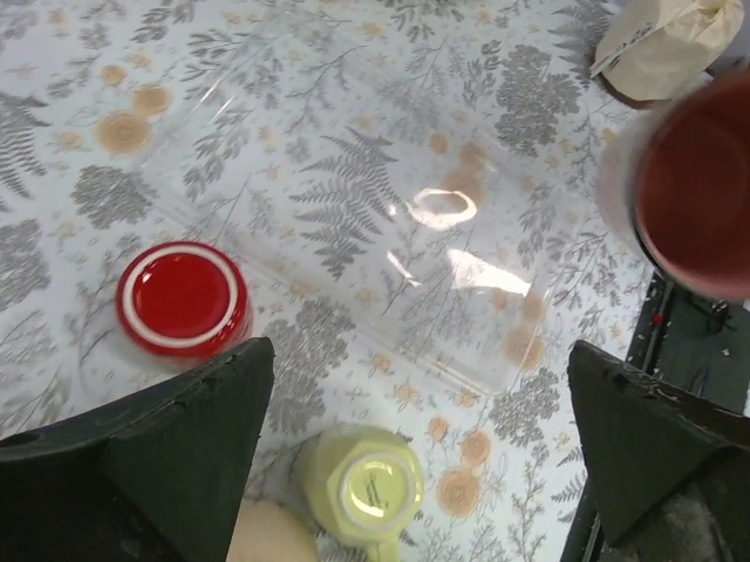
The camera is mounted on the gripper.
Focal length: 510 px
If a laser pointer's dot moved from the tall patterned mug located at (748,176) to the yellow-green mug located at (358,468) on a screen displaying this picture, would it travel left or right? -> Left
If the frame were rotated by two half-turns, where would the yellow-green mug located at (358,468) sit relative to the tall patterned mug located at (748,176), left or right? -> Left
